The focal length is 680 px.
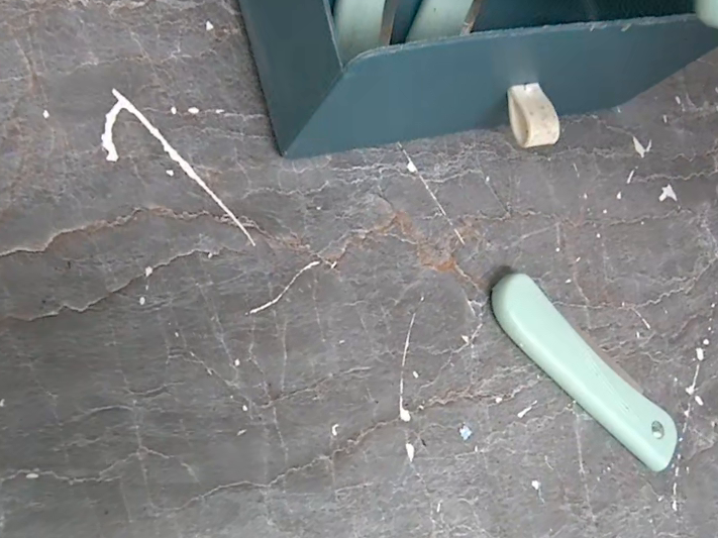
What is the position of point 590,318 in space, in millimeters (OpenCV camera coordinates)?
(95, 21, 298)

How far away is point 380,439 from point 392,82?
113 millimetres

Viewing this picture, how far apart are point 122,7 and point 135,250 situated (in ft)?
0.28

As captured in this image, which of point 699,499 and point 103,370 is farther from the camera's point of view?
point 699,499

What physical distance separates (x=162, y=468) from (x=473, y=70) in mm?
159

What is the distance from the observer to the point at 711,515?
11.63 inches

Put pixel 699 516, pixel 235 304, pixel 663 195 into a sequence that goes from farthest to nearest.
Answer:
pixel 663 195, pixel 699 516, pixel 235 304

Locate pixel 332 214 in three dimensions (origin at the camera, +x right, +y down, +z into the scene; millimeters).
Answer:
(-12, -18, 258)

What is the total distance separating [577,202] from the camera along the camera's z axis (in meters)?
0.31

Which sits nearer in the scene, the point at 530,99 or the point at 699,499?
the point at 530,99

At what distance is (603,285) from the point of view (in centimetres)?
30.6

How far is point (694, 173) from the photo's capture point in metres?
0.35

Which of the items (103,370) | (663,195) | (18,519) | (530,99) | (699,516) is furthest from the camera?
(663,195)

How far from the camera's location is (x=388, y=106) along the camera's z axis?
240 mm

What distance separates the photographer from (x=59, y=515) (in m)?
0.19

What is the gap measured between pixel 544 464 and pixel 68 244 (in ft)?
0.63

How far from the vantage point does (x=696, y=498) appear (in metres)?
0.29

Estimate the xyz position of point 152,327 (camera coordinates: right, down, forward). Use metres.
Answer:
(-0.068, 0.018, 0.216)

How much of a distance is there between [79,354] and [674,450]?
0.24 metres

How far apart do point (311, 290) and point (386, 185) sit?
0.177 ft

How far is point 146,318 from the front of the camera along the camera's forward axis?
216mm

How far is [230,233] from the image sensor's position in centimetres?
23.8

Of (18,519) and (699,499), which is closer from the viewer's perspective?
(18,519)
